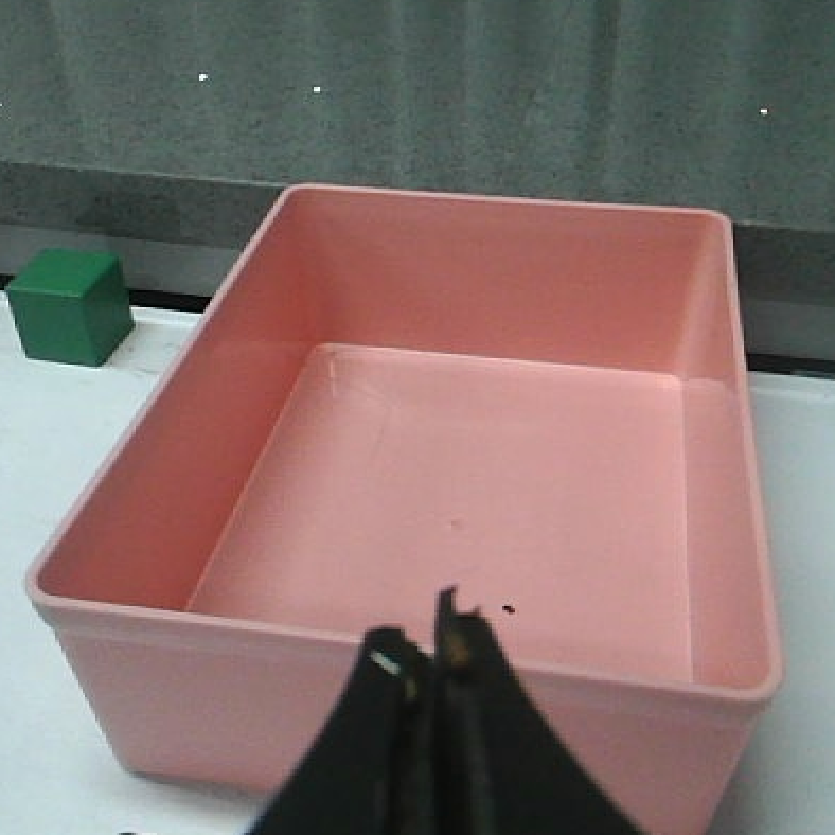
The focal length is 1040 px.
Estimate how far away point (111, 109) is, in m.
0.67
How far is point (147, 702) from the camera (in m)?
0.36
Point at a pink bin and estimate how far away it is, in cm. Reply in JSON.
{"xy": [482, 395], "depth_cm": 58.0}
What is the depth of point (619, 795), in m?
0.34
